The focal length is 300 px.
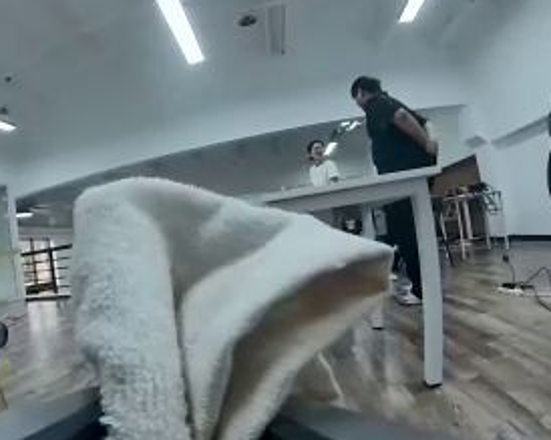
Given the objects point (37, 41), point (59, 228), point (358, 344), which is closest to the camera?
point (358, 344)

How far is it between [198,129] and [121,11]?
2014mm

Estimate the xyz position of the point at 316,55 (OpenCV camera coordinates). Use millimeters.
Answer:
(735, -2511, 4565)

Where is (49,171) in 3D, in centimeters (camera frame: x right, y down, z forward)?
(-397.9, -95.2, 440.7)

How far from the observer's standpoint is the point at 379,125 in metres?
2.08

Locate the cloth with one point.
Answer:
[179, 320]

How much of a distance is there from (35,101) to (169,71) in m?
2.50

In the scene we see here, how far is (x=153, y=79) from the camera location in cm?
447.9

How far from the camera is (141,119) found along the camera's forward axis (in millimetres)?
4459

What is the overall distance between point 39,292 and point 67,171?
8.110 feet

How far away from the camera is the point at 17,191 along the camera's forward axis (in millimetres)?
4353

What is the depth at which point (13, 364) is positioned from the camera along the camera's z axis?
134.6 cm

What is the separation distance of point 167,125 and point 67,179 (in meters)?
2.07

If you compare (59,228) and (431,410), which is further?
(59,228)

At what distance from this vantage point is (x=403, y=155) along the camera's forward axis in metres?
2.06

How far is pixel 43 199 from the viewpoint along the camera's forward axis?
16.097 feet

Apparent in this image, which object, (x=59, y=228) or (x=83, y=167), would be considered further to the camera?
(x=59, y=228)

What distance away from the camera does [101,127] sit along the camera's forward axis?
442.8cm
